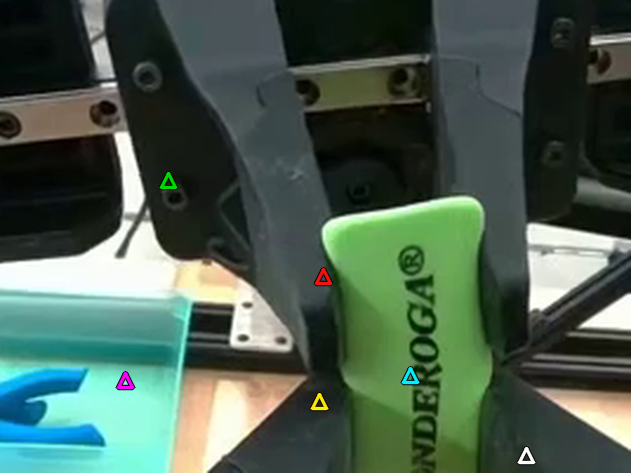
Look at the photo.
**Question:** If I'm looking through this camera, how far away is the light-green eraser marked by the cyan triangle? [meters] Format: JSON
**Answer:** {"answer_m": 0.101}

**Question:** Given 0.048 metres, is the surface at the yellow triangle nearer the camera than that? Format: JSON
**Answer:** {"answer": false}

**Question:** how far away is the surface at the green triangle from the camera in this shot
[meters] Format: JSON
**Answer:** {"answer_m": 0.151}

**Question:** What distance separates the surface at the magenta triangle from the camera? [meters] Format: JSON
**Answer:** {"answer_m": 0.609}

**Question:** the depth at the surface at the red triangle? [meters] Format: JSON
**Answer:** {"answer_m": 0.103}

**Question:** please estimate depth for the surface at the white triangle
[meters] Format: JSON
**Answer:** {"answer_m": 0.078}

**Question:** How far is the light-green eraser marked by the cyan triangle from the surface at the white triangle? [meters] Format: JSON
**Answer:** {"answer_m": 0.025}

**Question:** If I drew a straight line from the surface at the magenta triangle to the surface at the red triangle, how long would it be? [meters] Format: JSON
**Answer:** {"answer_m": 0.540}

